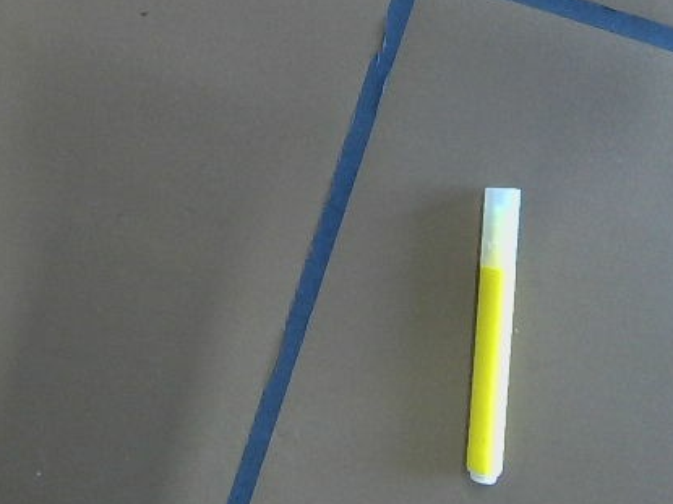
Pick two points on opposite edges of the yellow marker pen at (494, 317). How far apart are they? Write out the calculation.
Real size ≈ 13.4 cm
Endpoints: (483, 483), (503, 188)
Size in pixels = sqrt((503 - 483)^2 + (483 - 188)^2) = 296 px
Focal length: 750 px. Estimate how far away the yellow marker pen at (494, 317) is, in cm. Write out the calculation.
Distance = focal length * real size / size in pixels = 750 * 13.4 / 296 = 34.0 cm
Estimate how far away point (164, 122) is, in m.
0.342
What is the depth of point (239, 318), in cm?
34.6
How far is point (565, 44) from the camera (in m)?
0.336
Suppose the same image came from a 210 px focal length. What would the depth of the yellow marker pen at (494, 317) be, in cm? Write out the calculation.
Distance = focal length * real size / size in pixels = 210 * 13.4 / 296 = 9.5 cm
